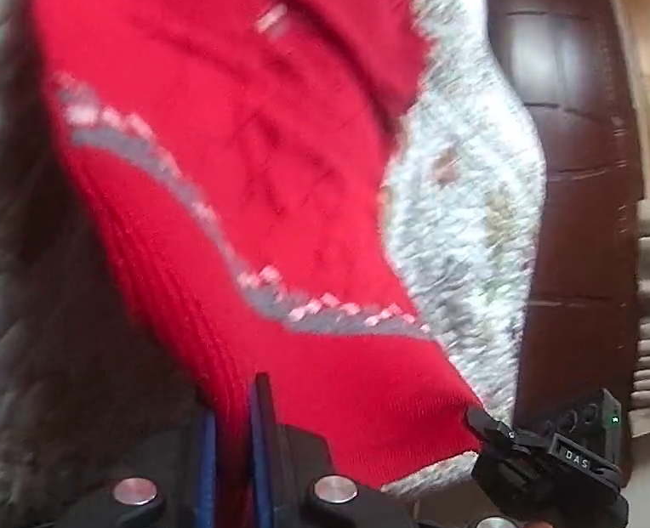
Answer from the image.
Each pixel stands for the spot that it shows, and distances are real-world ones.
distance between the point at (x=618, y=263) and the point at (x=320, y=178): 1163 mm
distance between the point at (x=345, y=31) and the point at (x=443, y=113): 323 mm
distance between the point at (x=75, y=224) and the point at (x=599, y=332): 1313 mm
